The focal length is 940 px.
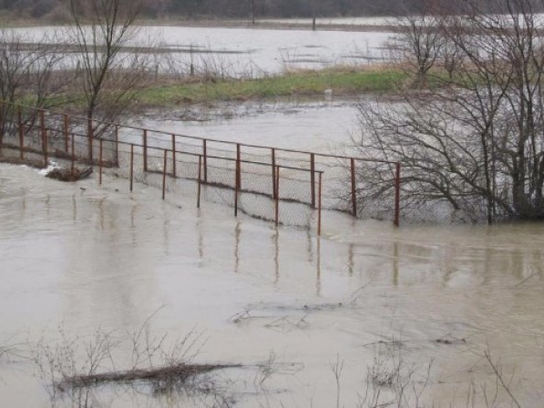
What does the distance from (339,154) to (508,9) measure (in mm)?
8398

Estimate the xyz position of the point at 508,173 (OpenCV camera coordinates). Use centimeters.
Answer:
(485, -63, 1917)

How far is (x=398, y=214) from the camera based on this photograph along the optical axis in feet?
62.3

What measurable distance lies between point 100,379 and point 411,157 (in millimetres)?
11017

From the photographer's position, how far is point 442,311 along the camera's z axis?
12908 mm

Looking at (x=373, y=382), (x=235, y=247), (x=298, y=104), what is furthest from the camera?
(x=298, y=104)

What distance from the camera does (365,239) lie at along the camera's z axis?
17.7 meters

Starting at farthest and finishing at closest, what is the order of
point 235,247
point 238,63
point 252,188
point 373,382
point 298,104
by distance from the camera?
1. point 238,63
2. point 298,104
3. point 252,188
4. point 235,247
5. point 373,382

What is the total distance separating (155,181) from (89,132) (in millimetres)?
2782

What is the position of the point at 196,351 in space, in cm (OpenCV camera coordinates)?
(-90, 176, 1117)

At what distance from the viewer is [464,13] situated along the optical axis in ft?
64.3

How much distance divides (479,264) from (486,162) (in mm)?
3653

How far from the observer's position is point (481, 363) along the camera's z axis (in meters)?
10.7

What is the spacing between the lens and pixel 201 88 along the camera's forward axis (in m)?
45.7

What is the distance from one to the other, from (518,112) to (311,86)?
1177 inches

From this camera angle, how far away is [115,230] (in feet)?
59.6

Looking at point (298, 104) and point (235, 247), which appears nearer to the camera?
point (235, 247)

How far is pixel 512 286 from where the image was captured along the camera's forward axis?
1442 centimetres

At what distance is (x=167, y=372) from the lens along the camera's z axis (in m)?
10.0

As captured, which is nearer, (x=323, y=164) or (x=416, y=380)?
(x=416, y=380)

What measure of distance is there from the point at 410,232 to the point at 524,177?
282 cm

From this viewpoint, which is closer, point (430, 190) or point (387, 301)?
point (387, 301)

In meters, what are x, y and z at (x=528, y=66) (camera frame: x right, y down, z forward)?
(5.26, -2.84, 19.13)
